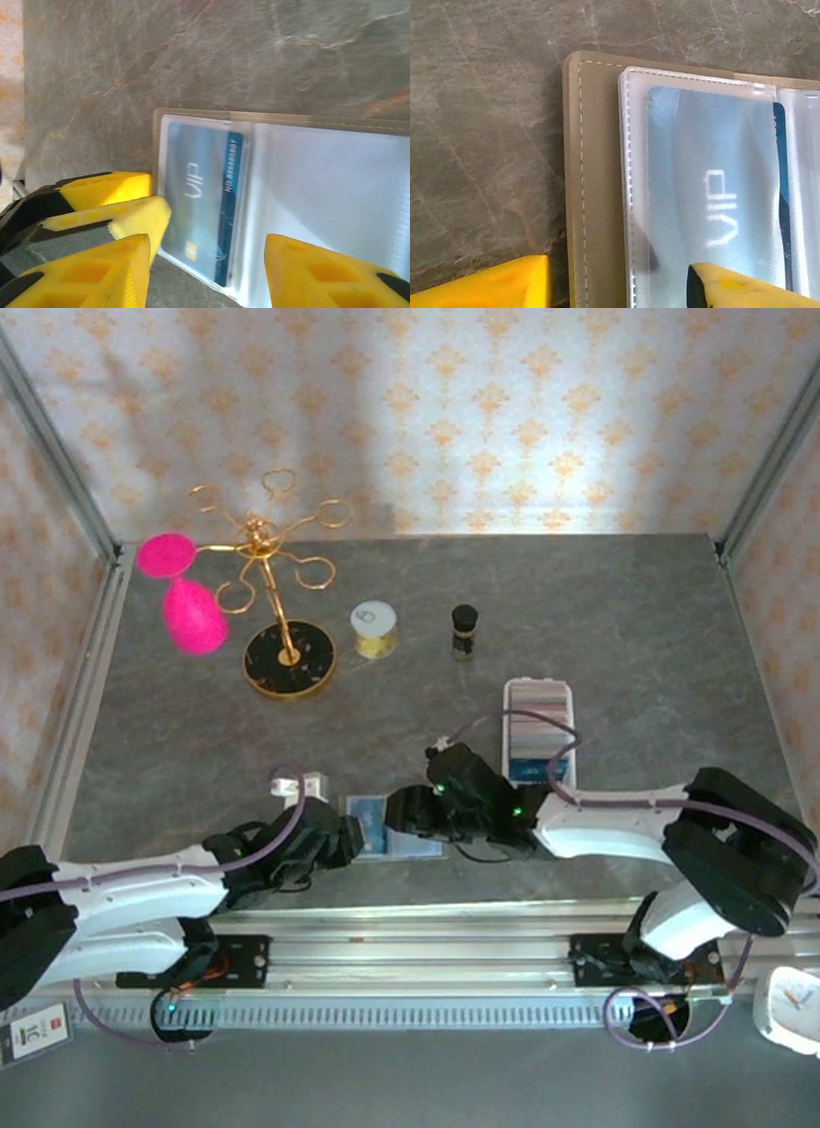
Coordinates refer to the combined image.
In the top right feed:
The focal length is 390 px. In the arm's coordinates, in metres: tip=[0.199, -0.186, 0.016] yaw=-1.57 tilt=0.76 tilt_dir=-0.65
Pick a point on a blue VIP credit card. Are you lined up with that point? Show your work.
Blue VIP credit card: at (715, 190)
Where the gripper would land if it went straight down: (612, 282)
Offset right in the picture ≈ 0.029 m
Offset up in the picture ≈ 0.023 m
Picture right, in the arm's axes = (cos(yaw), sin(yaw)) = (cos(-1.57), sin(-1.57)) = (0.001, -1.000)
Picture up, in the arm's axes = (-sin(yaw), cos(yaw)) = (1.000, 0.001)
Move = offset right · picture right + offset up · picture up = 0.029 · (0.001, -1.000) + 0.023 · (1.000, 0.001) = (0.023, -0.029) m
Target = tip + move = (0.199, -0.186) + (0.023, -0.029) = (0.222, -0.215) m
Length of the move = √(0.023² + (-0.029)²) = 0.037 m
Lined up (within 0.02 m)? 0.037 ≥ 0.02, so no
